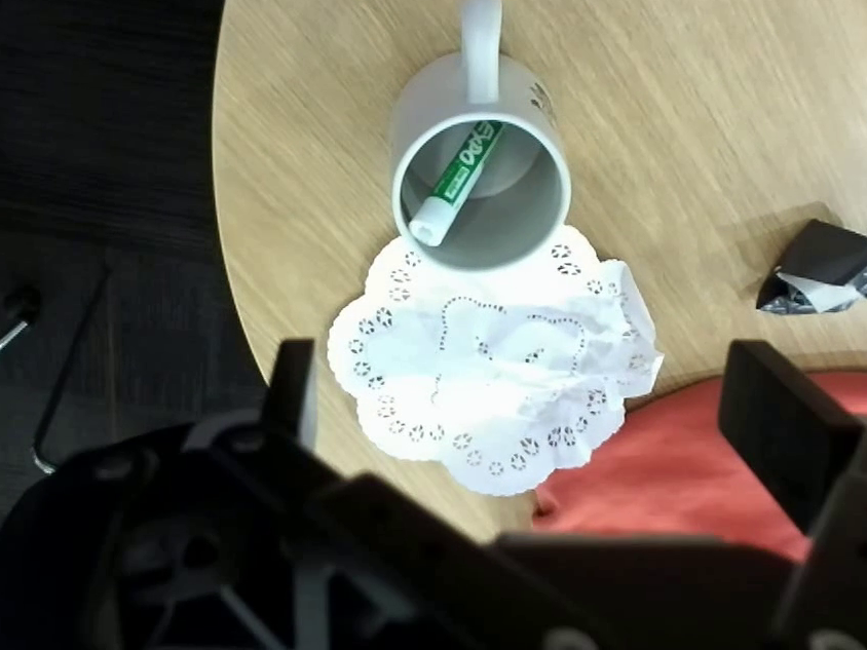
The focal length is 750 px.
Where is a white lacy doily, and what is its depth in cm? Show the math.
Position in the image: (489, 364)
Endpoints: (335, 375), (657, 351)
Apparent size = √((657 - 335)² + (375 - 351)²) = 323 px
Real size ≈ 22.1 cm
Depth = focal length · real size / apparent size = 750 · 22.1 / 323 = 51.3 cm
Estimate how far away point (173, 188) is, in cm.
132.3
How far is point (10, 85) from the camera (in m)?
1.245
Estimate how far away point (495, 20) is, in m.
0.342
